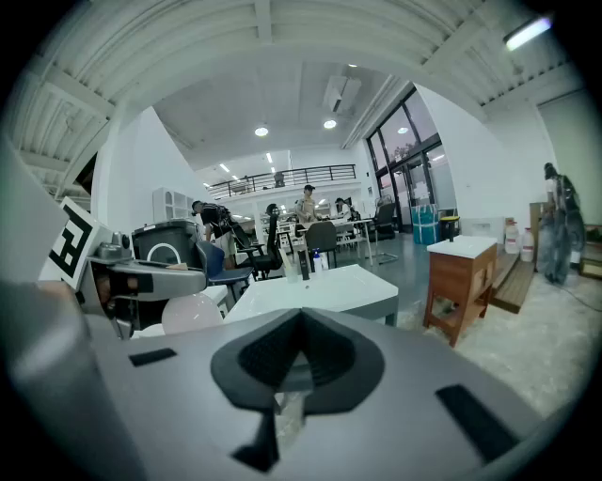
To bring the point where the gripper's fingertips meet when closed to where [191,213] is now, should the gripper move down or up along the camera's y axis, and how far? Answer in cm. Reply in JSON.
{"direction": "up", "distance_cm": 54.4}

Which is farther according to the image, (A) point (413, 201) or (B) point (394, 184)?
(B) point (394, 184)

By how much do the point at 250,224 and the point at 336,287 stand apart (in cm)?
612.3

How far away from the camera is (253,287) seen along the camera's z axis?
2.477 ft

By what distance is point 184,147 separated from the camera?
15.088ft

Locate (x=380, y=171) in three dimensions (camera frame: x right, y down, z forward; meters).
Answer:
(3.288, -2.710, 5.049)

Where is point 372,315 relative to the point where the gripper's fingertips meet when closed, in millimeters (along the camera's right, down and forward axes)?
(281, 246, 361)

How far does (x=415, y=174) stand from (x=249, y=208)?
6496 millimetres

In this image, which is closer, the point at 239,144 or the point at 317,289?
the point at 317,289

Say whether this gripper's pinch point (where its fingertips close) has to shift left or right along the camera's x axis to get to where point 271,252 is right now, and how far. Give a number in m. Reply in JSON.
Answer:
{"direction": "left", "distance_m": 0.331}

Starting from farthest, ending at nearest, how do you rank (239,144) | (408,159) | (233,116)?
(239,144) → (233,116) → (408,159)

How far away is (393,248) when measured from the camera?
9.148 ft

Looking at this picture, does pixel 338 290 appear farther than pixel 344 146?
No

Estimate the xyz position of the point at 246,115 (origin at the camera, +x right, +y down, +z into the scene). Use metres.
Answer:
(-2.049, -4.701, 4.230)

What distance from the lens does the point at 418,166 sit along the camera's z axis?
334.1cm

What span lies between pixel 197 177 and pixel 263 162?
430.0cm

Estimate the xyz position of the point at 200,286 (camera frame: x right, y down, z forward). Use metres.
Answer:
(-0.112, 0.055, 0.135)

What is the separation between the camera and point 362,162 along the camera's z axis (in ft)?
18.684

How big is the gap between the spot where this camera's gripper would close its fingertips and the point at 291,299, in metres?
0.546

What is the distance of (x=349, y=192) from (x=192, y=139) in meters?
7.600

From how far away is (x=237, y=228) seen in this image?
2.170 meters

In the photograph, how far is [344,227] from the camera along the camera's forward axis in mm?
2257

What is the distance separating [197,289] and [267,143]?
7.323m

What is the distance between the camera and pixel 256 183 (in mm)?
6291

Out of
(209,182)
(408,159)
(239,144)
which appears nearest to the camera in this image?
(408,159)

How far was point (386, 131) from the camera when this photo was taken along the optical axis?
4.113m

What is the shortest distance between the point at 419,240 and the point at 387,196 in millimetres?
2767
